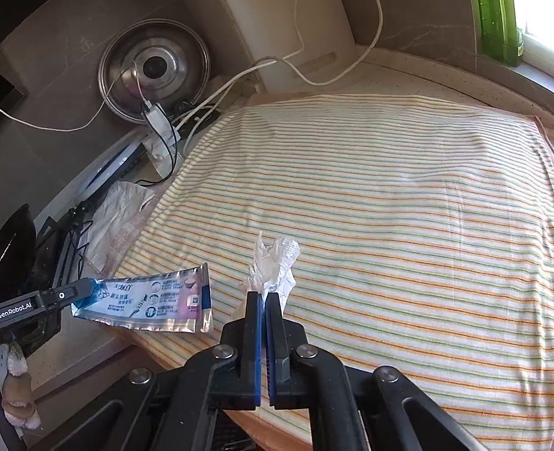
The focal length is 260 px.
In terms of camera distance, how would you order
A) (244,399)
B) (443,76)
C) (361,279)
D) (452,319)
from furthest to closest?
(443,76) > (361,279) > (452,319) > (244,399)

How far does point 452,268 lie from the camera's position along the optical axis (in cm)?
18.8

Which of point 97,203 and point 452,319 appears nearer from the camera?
point 452,319

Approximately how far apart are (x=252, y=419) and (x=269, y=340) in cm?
15.5

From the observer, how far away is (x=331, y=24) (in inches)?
18.98

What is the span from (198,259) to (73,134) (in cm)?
61.2

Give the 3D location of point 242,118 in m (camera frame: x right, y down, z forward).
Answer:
(-0.063, -0.202, 0.470)

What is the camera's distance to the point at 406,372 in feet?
0.49

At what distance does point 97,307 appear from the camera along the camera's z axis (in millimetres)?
201

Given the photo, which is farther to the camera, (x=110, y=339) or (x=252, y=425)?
(x=110, y=339)

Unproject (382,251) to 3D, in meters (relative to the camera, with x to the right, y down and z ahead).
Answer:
(0.096, 0.023, 0.225)

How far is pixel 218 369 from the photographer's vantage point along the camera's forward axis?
0.227 feet

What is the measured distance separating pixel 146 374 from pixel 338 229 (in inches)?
8.96

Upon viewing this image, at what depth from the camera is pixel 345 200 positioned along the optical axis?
28.3cm

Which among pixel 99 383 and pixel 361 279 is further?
pixel 99 383

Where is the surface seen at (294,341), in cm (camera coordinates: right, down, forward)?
(0.7, 4.1, 8.8)

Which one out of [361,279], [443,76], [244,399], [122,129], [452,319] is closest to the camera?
[244,399]

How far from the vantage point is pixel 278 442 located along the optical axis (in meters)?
0.16

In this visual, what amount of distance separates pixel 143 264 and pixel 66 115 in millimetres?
558

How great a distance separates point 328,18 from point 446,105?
1.159 ft

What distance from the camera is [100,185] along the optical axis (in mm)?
452

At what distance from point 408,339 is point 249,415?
0.14 m

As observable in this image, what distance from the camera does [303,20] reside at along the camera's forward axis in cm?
45.1
